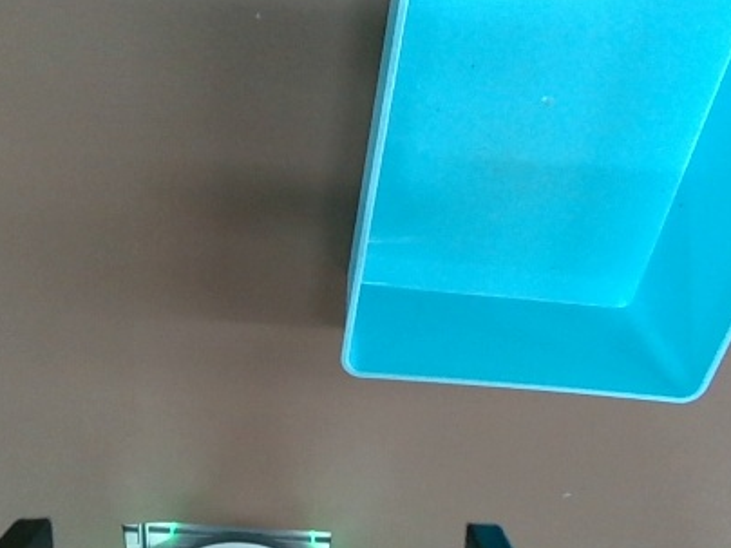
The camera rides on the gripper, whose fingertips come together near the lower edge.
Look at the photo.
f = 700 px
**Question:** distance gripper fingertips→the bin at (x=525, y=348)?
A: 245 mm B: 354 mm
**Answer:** B

